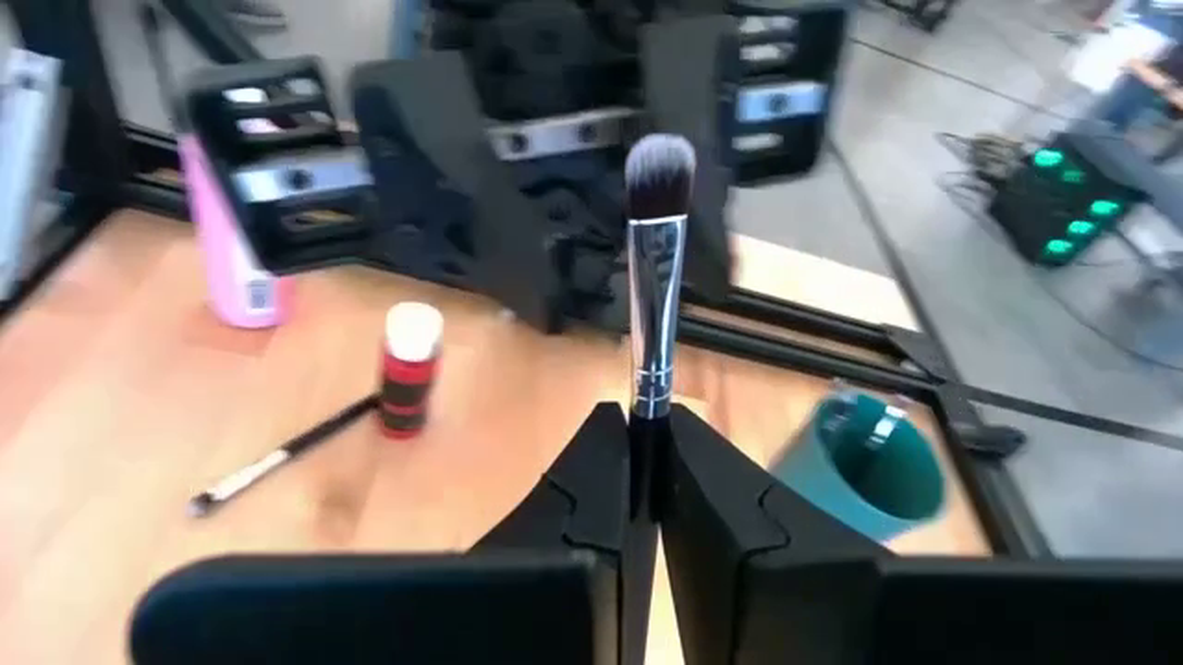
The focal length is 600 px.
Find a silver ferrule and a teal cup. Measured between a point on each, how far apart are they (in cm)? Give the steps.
Silver ferrule: pixel (655, 233), depth ≈ 8.5 cm
Teal cup: pixel (901, 486), depth ≈ 35.6 cm
Difference in the image plane ≈ 20.8 cm
Depth difference = 35.6 - 8.5 = 27.1 cm
Total distance = √(difference in the image plane² + depth difference²) = √(20.8² + 27.1²) = 34.2 cm
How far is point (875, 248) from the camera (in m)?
2.58
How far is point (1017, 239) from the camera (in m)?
3.02
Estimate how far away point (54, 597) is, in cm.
28.2
